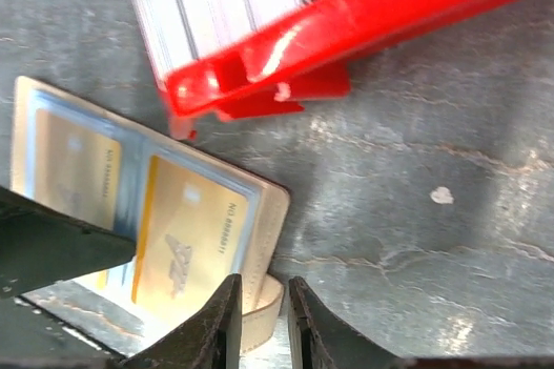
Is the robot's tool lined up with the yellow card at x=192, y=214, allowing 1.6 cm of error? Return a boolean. False
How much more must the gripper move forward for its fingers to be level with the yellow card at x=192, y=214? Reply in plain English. To be level with the yellow card at x=192, y=214, the gripper must still advance 47 mm.
